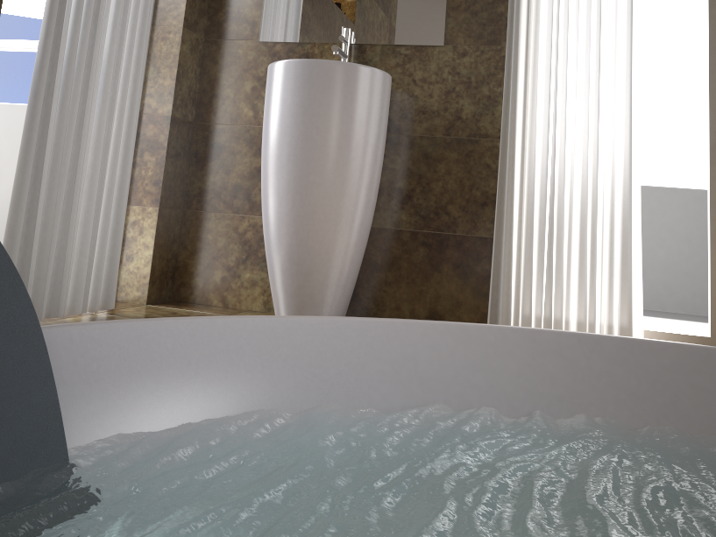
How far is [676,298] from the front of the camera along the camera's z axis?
510cm

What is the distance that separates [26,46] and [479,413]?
2.47 metres

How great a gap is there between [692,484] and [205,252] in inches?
90.7

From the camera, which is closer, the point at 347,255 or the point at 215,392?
the point at 215,392

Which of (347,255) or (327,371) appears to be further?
(347,255)

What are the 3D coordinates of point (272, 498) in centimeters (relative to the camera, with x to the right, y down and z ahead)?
(-9, 23, 86)

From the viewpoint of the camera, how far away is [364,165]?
102 inches

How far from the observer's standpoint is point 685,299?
16.7ft

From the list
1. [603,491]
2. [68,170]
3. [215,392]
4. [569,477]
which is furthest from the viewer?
[68,170]

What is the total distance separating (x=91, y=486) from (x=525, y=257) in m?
2.11

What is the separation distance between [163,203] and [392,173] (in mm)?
888

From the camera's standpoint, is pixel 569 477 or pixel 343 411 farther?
pixel 343 411

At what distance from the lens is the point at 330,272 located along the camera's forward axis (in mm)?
2615

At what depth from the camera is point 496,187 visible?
280 cm

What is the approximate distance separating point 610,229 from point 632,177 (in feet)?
0.67

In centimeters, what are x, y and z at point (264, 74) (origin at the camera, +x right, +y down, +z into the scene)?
(-38, -77, 301)

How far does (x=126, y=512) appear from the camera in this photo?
0.78 metres

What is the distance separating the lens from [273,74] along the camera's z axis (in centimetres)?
259

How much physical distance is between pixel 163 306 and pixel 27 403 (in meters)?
2.10

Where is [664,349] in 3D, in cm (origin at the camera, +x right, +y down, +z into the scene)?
(54, 14, 142)

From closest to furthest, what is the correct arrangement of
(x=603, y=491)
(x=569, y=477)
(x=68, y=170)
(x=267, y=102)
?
(x=603, y=491) < (x=569, y=477) < (x=68, y=170) < (x=267, y=102)

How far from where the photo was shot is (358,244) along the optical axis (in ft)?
8.74

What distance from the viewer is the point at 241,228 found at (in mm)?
3049
